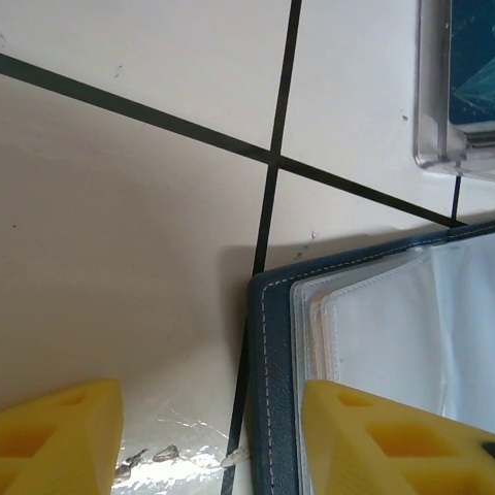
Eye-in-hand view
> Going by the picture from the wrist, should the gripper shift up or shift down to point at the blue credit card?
up
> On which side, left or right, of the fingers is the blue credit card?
right
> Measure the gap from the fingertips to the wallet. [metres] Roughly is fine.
0.08
